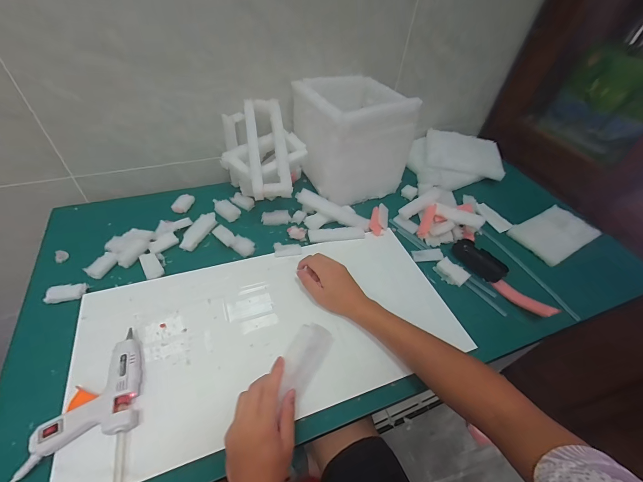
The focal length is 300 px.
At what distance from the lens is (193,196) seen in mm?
709

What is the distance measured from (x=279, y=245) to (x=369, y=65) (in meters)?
0.510

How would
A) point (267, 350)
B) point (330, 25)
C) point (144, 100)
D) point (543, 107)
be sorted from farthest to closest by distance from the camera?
point (543, 107)
point (330, 25)
point (144, 100)
point (267, 350)

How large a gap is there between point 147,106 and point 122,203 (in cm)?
22.5

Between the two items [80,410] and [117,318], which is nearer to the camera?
[80,410]

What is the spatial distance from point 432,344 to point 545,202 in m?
0.608

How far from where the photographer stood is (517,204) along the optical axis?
0.793 meters

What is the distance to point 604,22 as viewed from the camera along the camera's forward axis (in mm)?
811

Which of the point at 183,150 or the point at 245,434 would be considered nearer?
the point at 245,434

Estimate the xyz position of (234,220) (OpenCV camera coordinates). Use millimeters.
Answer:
(-195, -47, 675)

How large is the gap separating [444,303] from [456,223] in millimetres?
220

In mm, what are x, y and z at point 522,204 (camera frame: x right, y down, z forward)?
(526, -95, 788)

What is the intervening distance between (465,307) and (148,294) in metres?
0.566

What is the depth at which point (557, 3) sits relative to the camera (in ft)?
2.557

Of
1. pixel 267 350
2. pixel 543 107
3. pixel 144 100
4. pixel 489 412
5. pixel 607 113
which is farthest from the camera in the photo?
pixel 543 107

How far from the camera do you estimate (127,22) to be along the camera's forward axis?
514mm

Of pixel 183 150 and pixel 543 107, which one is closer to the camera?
pixel 183 150

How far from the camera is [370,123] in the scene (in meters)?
0.601

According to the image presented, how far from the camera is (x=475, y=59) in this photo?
0.969 meters

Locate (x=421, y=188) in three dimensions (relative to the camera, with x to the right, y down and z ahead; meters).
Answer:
(0.263, -0.139, 0.794)

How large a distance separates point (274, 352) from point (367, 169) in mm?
444

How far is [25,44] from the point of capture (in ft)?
1.636

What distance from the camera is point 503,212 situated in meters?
0.823
